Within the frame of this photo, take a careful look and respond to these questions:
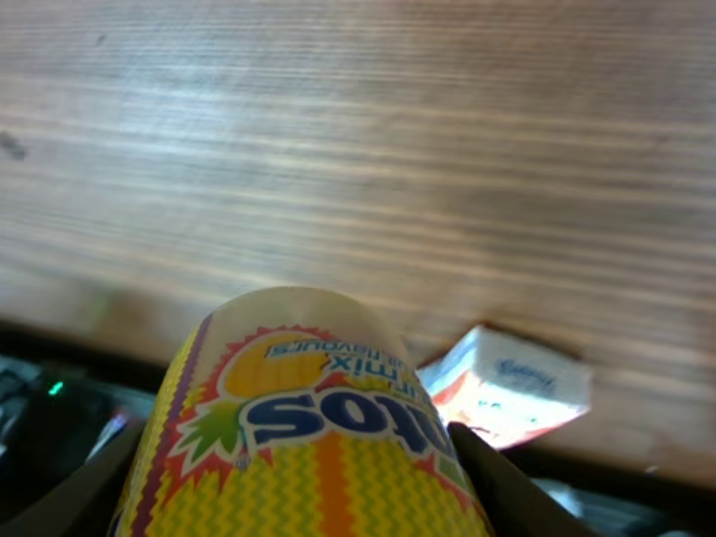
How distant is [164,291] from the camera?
0.257 metres

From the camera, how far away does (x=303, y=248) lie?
0.201 meters

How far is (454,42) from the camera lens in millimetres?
124

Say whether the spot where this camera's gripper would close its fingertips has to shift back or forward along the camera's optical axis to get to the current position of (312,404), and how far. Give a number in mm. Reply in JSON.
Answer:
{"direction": "back", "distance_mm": 30}

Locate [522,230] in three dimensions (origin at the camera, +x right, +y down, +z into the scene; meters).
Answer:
(0.054, -0.013, 0.167)

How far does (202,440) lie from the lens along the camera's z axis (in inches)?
2.37

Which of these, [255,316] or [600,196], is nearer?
[255,316]

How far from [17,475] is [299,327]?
32.6 cm

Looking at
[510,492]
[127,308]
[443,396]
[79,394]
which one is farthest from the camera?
[79,394]

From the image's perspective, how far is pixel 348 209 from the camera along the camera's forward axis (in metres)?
0.177

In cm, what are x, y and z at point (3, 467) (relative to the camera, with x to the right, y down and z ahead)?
(-23.1, 13.1, 29.1)

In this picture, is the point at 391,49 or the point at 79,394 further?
the point at 79,394

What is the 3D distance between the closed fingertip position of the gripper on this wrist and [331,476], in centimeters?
4.1

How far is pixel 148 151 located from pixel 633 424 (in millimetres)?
254

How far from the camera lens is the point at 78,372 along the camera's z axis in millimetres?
337

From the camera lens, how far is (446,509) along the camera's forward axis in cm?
5.9

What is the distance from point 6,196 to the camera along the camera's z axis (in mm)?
221

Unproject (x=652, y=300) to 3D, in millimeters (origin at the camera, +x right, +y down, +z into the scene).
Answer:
(102, 11, 180)

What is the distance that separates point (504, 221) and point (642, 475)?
210 millimetres

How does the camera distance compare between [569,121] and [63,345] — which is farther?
[63,345]

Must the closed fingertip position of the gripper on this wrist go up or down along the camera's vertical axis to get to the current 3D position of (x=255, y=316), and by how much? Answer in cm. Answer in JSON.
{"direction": "up", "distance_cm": 2.6}

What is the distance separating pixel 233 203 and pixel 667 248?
150mm

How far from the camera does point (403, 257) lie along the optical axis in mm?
191

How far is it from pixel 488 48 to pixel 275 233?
107 millimetres

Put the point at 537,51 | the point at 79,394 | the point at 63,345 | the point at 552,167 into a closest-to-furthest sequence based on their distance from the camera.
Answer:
the point at 537,51
the point at 552,167
the point at 79,394
the point at 63,345

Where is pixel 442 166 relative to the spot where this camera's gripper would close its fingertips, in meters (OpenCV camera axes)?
(0.036, -0.066, 0.060)

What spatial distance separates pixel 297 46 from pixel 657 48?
87mm
